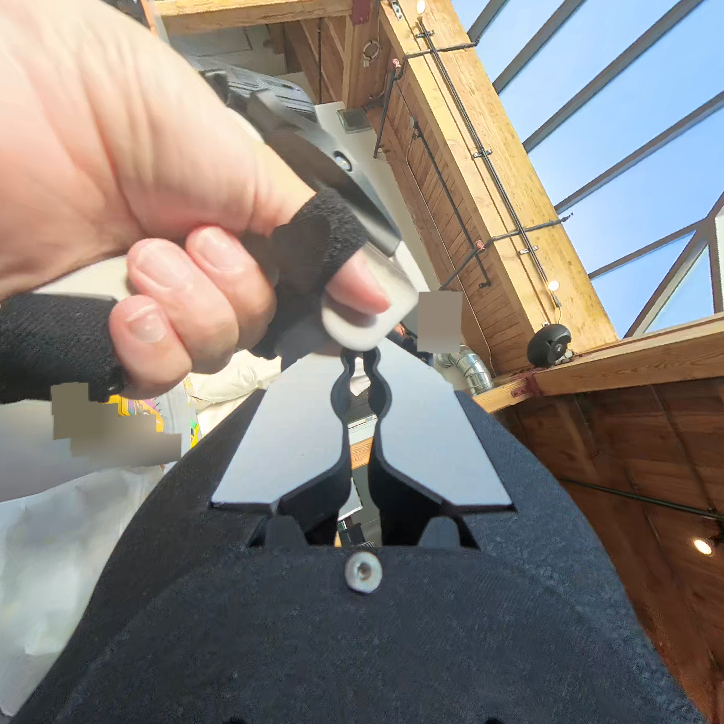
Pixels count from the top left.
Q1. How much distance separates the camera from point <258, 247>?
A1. 11 cm

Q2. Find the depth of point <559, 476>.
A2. 370 cm

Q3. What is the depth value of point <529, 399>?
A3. 376 cm

